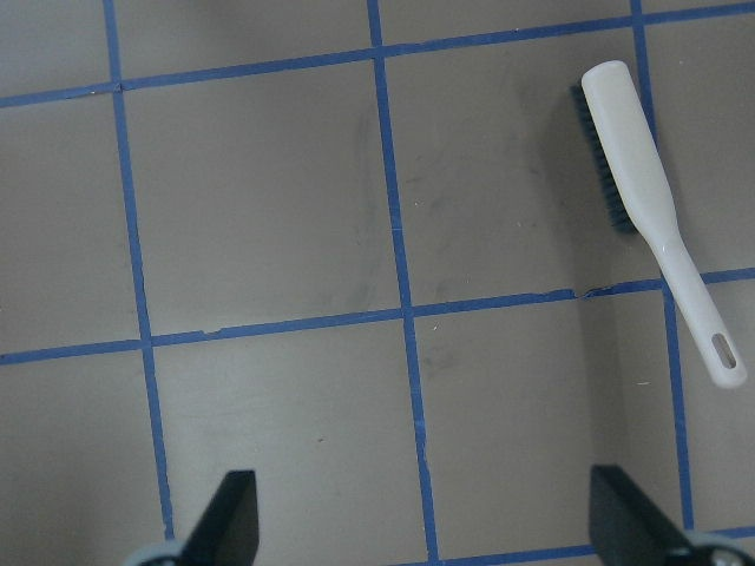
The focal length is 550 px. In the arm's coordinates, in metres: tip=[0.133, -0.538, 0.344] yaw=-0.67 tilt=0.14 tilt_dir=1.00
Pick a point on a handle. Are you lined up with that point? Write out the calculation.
Handle: at (722, 359)
Spot straight below the gripper: (402, 361)
Gap right in the picture ≈ 0.240 m
Gap up in the picture ≈ 0.005 m
Picture right, in the arm's axes = (cos(yaw), sin(yaw)) = (cos(-0.67), sin(-0.67)) = (0.784, -0.621)
Picture up, in the arm's axes = (-sin(yaw), cos(yaw)) = (0.621, 0.784)
Move = gap right · picture right + gap up · picture up = 0.240 · (0.784, -0.621) + 0.005 · (0.621, 0.784) = (0.191, -0.145) m
Goal = tip + move = (0.133, -0.538) + (0.191, -0.145) = (0.324, -0.683) m
Distance to move = √(0.191² + (-0.145)²) = 0.240 m
Lined up (within 0.02 m)? 0.240 ≥ 0.02, so no
